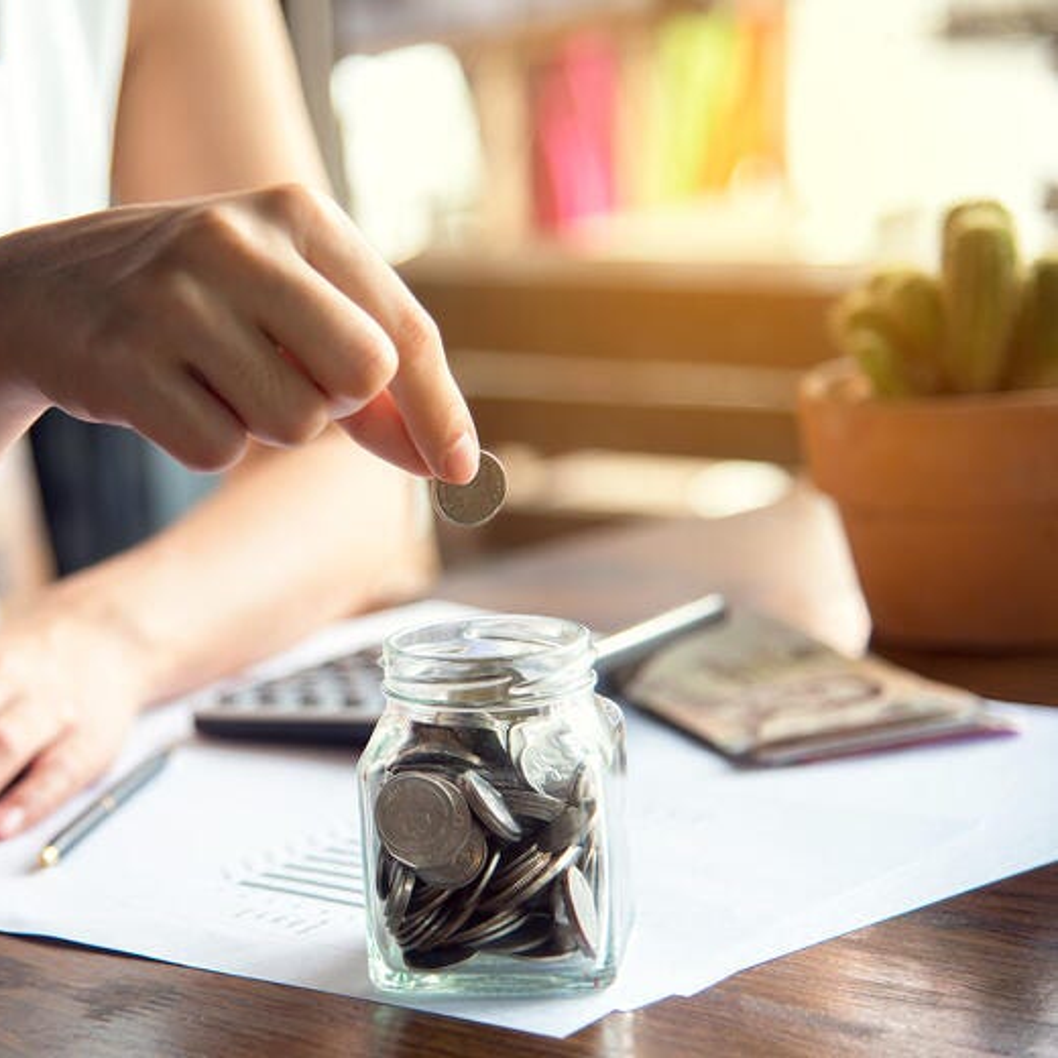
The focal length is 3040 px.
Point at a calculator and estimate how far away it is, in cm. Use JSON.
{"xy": [361, 700], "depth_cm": 97.3}
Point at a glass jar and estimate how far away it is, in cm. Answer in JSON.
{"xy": [493, 812], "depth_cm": 75.1}
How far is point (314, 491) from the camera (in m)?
1.117
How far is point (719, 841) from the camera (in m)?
0.859
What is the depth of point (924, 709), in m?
0.934
